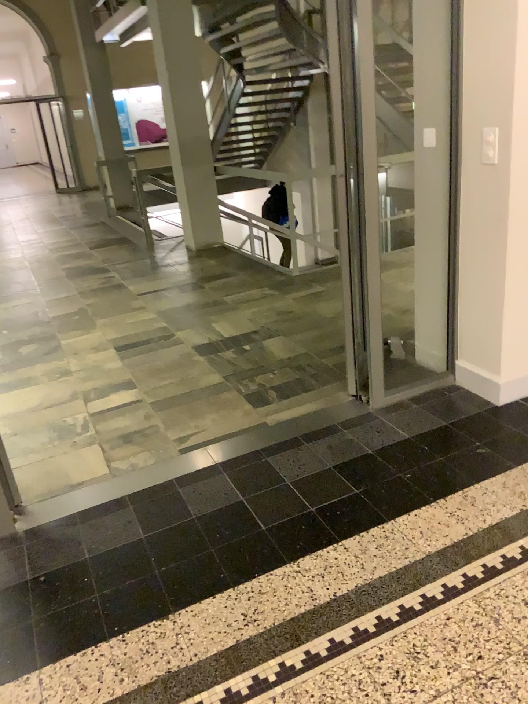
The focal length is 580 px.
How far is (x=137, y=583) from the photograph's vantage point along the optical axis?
6.27 feet

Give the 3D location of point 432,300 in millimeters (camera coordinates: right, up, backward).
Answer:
(862, 227, -2971)

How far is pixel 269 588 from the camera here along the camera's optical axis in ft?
6.00

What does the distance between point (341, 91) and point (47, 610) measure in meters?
2.17

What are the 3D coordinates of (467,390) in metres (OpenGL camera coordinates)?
(1.00, -0.23, -2.85)

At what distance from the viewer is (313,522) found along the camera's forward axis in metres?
2.09

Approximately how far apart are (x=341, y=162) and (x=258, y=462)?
4.36 ft

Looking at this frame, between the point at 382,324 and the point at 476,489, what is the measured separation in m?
1.38

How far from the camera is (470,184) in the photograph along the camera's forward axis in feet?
8.31

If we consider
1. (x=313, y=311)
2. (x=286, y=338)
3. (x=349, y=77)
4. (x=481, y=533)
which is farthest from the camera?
(x=313, y=311)

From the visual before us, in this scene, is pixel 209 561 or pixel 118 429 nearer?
pixel 209 561

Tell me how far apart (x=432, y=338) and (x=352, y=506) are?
4.05ft

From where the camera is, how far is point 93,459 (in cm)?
264

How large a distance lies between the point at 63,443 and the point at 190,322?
168cm

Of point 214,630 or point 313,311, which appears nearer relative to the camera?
point 214,630

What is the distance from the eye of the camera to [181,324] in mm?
4266

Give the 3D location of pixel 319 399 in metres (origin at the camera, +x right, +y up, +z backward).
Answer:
(0.28, -0.28, -2.95)

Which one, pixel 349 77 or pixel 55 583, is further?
pixel 349 77

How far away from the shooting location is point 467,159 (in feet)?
8.26

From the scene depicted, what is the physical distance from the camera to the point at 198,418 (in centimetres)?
290

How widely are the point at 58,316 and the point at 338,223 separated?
9.59 ft

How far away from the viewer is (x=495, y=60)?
2.24m

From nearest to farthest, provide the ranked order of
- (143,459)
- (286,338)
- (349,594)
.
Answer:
(349,594) → (143,459) → (286,338)
